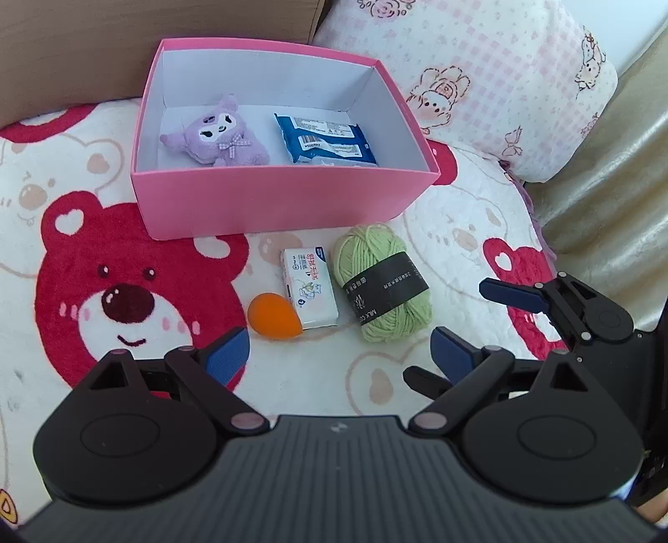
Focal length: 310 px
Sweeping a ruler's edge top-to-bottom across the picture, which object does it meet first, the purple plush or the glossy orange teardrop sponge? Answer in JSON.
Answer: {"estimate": "the purple plush"}
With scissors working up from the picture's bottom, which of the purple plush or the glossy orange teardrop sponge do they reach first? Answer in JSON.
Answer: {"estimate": "the glossy orange teardrop sponge"}
